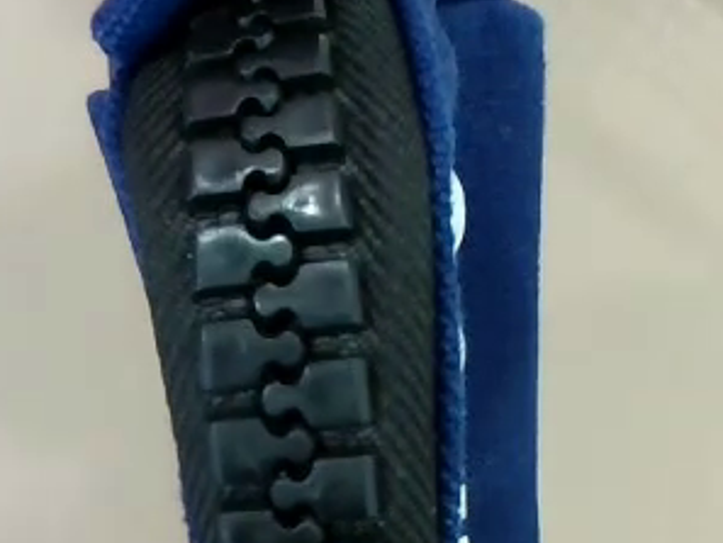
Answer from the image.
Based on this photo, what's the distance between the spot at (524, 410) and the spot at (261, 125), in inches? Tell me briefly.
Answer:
That's roughly 4.1 inches.
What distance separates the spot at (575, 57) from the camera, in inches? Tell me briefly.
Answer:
It's roughly 13.5 inches from the lens.
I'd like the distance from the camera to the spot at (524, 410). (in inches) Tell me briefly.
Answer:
6.3 inches.
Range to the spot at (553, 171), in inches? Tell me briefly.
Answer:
Maybe 13.9 inches.
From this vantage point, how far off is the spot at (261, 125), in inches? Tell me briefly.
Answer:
Depth: 2.8 inches.
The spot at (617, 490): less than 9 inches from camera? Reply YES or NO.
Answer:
NO
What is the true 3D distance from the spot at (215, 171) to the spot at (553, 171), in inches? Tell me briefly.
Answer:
roughly 11.6 inches
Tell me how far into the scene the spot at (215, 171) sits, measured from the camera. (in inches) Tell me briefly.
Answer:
Estimated at 2.8 inches.
